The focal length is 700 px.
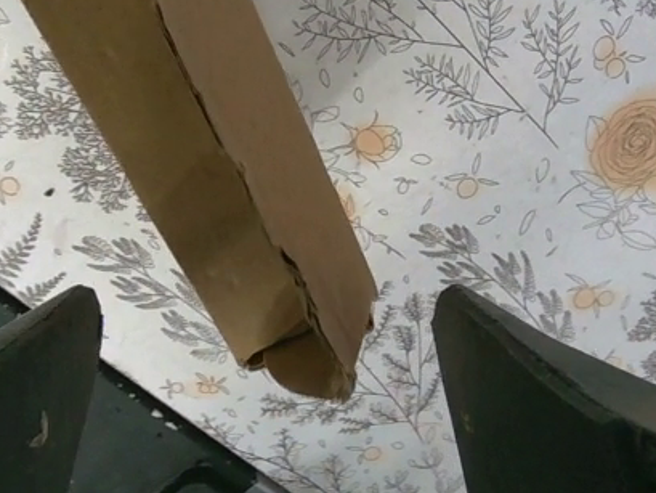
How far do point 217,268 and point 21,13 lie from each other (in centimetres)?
15.3

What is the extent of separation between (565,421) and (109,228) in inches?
8.89

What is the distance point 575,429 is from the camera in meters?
0.083

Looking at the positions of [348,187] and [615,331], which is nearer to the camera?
[348,187]

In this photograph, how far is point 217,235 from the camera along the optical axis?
137 millimetres

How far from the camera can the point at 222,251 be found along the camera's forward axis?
138 millimetres

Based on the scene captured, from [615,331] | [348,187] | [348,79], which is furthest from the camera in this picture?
[615,331]

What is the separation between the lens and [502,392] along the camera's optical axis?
109mm

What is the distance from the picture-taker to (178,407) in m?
0.325

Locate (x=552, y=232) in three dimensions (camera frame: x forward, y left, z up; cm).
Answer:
(32.1, -10.0, 0.7)

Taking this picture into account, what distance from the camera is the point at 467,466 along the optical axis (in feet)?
0.424

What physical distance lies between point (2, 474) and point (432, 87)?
22.4 cm

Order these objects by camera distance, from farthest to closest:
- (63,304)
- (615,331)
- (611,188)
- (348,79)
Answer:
(615,331) → (611,188) → (348,79) → (63,304)

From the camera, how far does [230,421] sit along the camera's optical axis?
33.5cm

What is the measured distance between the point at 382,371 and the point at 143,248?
13.0 cm

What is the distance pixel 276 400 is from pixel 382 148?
13.3cm

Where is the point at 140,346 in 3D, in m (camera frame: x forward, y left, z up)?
(0.306, 0.084, -0.044)

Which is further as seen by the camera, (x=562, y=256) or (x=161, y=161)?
(x=562, y=256)

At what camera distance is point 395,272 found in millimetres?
314

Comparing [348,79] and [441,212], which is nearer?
[348,79]

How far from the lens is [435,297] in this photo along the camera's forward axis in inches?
12.78

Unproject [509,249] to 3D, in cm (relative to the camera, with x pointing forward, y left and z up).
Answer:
(32.0, -8.1, -0.1)

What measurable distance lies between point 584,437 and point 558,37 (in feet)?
0.759
